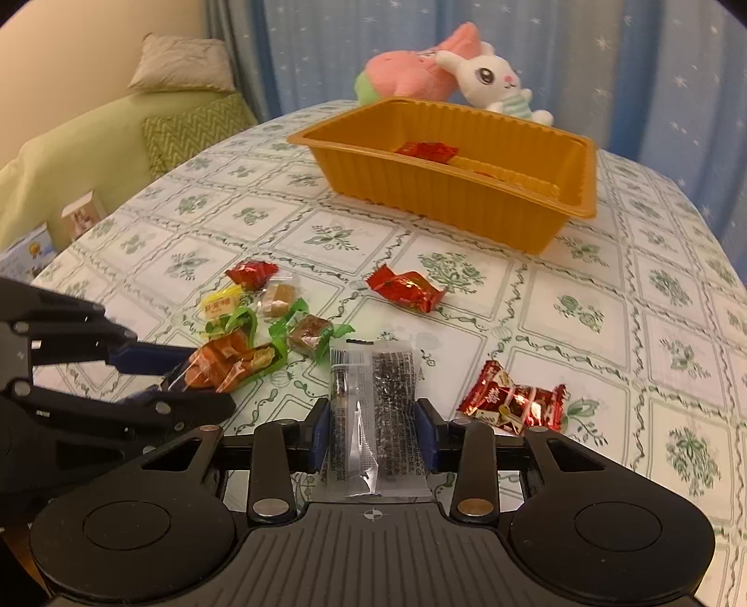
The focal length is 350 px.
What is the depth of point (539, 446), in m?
0.075
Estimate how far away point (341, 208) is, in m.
0.316
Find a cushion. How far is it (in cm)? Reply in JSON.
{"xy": [175, 137], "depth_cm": 93.9}
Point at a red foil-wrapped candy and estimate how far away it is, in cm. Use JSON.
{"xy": [408, 289], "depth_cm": 20.7}
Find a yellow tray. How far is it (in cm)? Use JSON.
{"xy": [543, 169], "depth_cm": 34.2}
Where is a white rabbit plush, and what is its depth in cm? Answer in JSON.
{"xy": [489, 83], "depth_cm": 39.6}
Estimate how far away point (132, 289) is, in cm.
24.4
